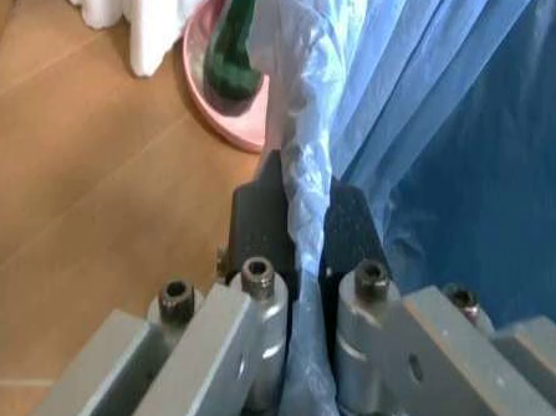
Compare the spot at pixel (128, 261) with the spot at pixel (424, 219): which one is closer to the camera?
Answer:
spot at pixel (424, 219)
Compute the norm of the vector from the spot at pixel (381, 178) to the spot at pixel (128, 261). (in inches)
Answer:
11.5
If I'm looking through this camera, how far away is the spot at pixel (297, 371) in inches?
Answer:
3.8
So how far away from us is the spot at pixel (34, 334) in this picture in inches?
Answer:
14.8
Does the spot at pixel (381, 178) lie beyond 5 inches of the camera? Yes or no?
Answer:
yes
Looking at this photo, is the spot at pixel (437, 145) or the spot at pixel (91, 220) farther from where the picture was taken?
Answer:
spot at pixel (91, 220)
